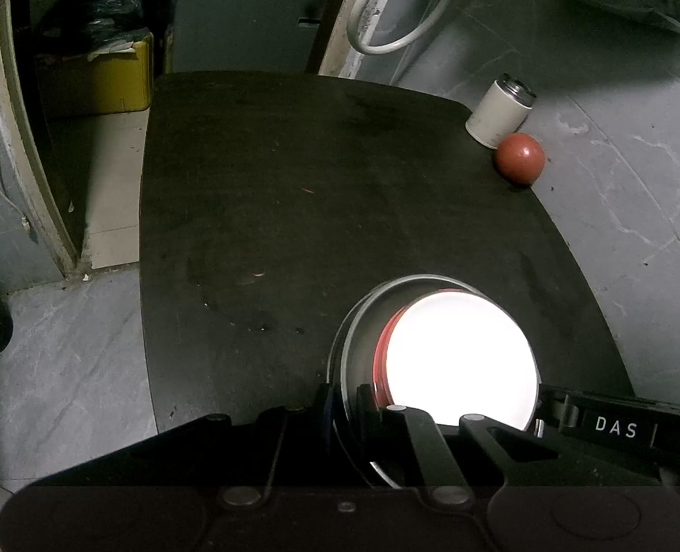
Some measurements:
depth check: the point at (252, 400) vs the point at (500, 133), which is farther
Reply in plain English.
That's the point at (500, 133).
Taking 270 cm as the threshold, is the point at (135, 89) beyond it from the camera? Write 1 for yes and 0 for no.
0
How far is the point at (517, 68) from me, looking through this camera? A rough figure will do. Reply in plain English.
Its depth is about 43 cm.
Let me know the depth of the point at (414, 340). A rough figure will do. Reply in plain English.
16 cm or so.
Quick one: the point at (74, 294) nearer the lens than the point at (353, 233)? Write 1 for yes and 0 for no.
0
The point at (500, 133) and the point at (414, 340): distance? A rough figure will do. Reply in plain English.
They're about 42 cm apart.
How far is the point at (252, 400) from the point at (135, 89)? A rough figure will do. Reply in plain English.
Just about 158 cm.
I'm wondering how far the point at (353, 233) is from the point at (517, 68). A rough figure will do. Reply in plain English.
They're about 41 cm apart.
